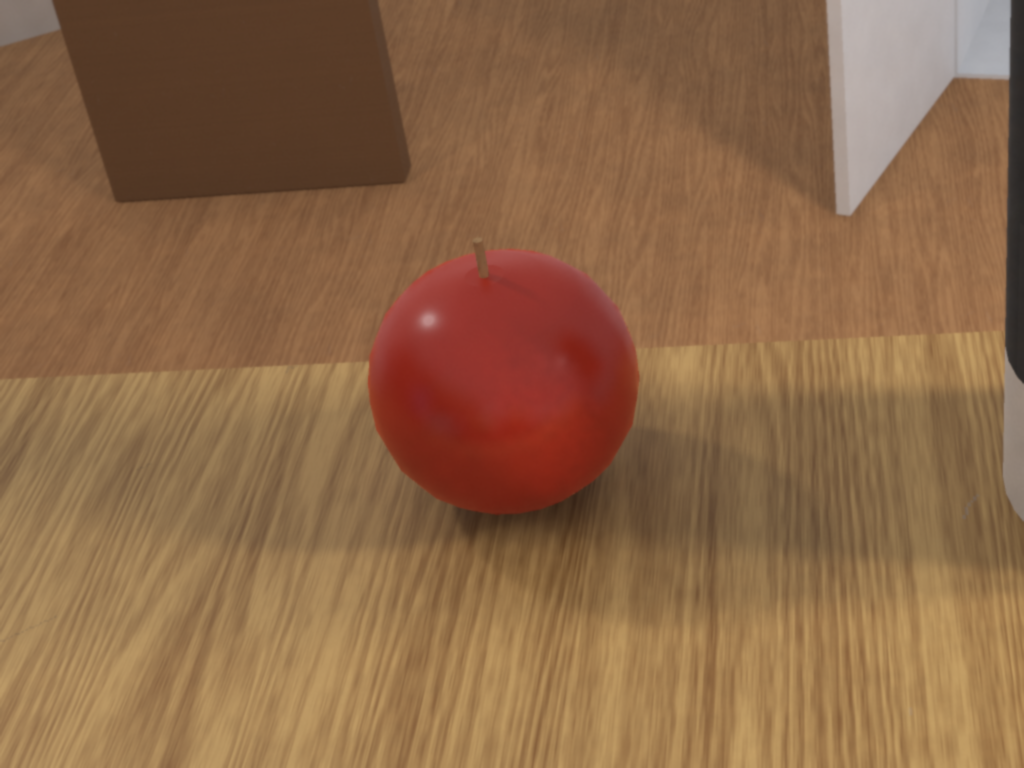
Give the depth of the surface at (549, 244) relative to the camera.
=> 176.9 cm
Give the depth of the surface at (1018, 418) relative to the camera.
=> 40.8 cm
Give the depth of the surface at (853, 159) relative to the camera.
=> 170.1 cm
